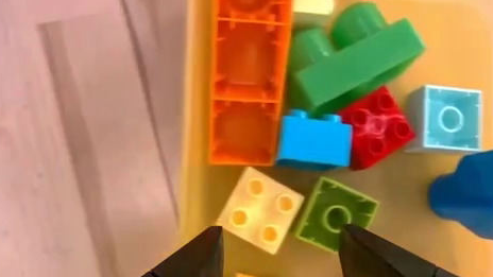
(1) which way must the yellowish translucent bin @ (454, 65) travel sideways to end up centred in the photo?
a. left
b. right
Solution: a.
(2) hey, is the green brick @ (338, 207) to the right of the gripper right now?
a. Yes
b. No
Solution: a.
(3) Quick check: if the gripper pushes 1.2 inches straight ahead, do the fingertips go beyond the green brick @ (338, 207)?
a. Yes
b. No
Solution: b.
(4) Which vertical direction, in this photo, should the gripper move to put distance between itself and the yellowish translucent bin @ (454, 65)?
a. up
b. down
Solution: b.
(5) The yellowish translucent bin @ (454, 65) won't move. To reach it, does the green brick @ (338, 207) go up or down in the image?
a. up
b. down
Solution: a.
